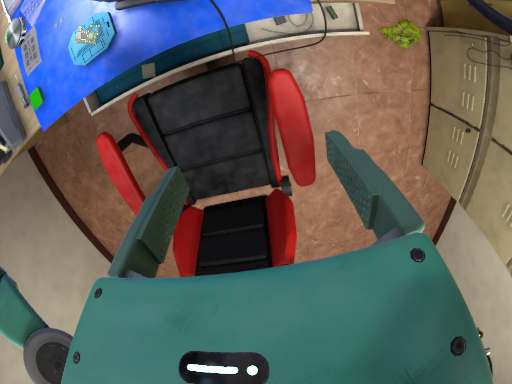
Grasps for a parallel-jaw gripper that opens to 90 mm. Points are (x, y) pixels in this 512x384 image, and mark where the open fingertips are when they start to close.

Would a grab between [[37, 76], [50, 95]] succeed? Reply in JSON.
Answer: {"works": false, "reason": "misses"}

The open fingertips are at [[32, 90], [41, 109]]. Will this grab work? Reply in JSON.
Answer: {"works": true}

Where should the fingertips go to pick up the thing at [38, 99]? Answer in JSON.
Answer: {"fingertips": [[34, 85], [44, 109]]}

